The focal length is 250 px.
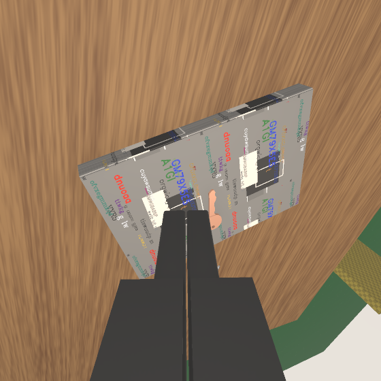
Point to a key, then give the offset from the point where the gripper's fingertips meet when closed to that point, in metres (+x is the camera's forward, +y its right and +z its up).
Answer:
[213, 215], offset (0.119, 0.025, -0.006)

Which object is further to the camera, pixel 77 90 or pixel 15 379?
pixel 15 379

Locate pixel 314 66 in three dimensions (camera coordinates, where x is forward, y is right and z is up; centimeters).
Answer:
(23.2, 11.4, 11.4)

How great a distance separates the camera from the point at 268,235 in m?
0.360

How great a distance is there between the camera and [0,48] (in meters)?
0.141

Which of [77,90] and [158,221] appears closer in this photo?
[77,90]

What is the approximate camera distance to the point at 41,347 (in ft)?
0.973

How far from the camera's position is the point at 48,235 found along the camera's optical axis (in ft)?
0.715

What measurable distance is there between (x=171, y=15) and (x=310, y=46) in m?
0.128

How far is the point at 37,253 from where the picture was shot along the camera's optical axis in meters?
0.224

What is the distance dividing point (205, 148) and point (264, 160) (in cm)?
7.1

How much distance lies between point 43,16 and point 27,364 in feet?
1.189

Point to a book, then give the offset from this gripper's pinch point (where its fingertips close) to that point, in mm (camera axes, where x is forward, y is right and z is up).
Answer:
(198, 162), offset (79, 10, 43)

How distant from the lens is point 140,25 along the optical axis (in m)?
0.161

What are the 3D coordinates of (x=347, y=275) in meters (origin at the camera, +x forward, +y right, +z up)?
(1.848, 1.144, -0.623)

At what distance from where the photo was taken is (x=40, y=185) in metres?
0.192

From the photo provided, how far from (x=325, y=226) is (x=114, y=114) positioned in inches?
14.87

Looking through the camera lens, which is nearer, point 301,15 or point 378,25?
point 301,15

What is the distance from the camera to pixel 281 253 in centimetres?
40.8
